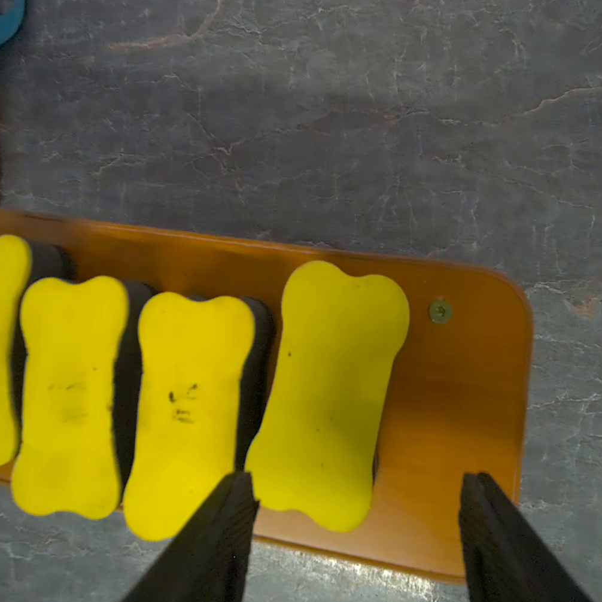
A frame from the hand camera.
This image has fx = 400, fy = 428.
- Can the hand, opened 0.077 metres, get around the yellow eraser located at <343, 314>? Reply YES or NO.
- YES
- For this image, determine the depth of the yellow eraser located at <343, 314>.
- 0.123 metres
